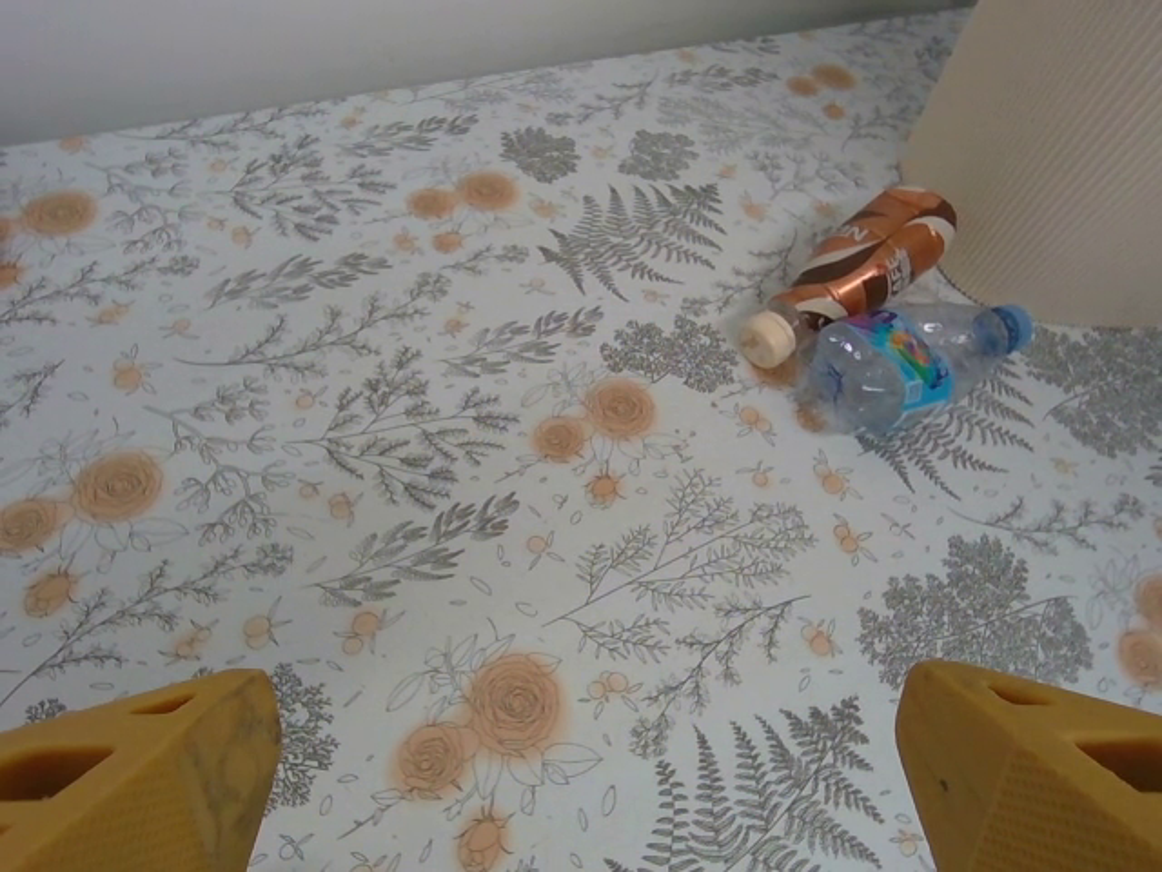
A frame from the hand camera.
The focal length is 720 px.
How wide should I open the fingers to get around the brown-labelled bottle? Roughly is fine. ~5 centimeters
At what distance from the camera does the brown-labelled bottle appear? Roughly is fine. ~44 centimeters
